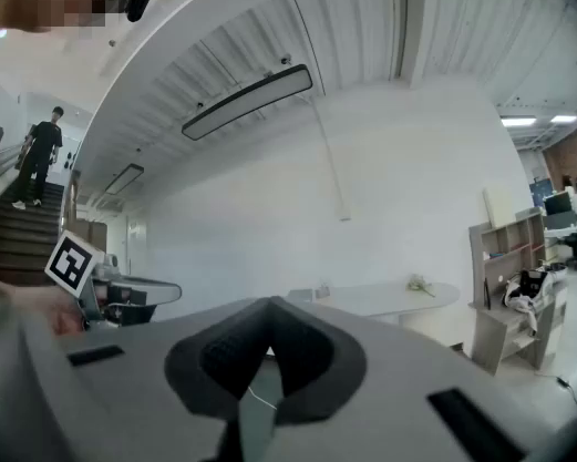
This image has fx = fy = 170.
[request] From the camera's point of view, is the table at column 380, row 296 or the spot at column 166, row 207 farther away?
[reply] The spot at column 166, row 207.
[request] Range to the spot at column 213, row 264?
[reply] 176.7 cm.
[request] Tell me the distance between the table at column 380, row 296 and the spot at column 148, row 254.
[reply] 315.1 cm.
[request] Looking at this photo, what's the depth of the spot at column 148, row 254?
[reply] 223.6 cm.
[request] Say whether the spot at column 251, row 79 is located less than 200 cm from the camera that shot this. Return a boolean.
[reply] True
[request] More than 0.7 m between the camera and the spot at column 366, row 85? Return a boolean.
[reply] True
